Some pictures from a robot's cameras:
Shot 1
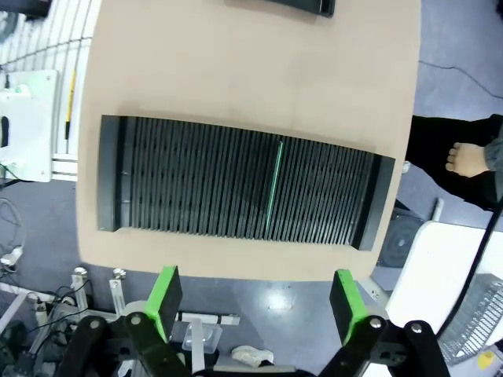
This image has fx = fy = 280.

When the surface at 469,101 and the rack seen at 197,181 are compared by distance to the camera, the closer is the rack seen at 197,181.
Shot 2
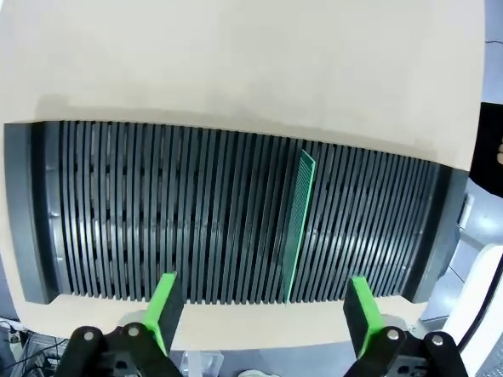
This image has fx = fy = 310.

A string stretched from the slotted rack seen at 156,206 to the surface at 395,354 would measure 0.231 metres.
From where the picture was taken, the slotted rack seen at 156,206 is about 0.264 metres away.
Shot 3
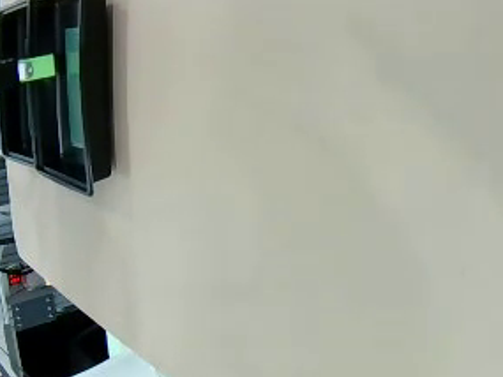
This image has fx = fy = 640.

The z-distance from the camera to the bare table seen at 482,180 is 0.280 metres.
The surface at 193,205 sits 0.485 metres from the camera.
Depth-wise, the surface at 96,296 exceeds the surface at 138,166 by 0.136 metres.
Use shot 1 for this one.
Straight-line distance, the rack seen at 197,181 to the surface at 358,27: 0.393 metres.
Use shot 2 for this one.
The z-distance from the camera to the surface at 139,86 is 0.255 metres.
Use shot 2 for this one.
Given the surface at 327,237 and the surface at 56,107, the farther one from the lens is the surface at 327,237.
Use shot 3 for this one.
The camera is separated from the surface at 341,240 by 0.362 metres.
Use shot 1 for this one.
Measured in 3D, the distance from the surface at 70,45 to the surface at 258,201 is 0.522 metres.
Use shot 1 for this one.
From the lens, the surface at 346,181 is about 0.469 metres away.
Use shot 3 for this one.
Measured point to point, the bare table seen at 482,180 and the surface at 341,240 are 0.105 metres apart.
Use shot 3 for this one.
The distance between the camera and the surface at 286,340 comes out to 0.421 metres.
